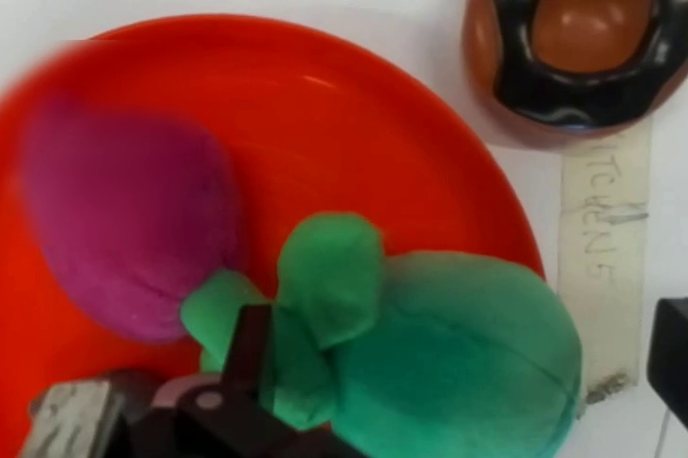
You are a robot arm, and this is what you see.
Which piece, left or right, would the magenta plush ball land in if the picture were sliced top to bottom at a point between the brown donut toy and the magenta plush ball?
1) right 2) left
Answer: 2)
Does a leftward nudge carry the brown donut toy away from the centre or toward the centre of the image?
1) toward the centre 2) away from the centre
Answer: 1)
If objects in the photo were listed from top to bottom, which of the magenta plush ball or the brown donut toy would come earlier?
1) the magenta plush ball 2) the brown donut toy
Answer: 2)
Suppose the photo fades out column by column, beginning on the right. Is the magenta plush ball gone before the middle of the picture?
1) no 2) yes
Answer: 1)
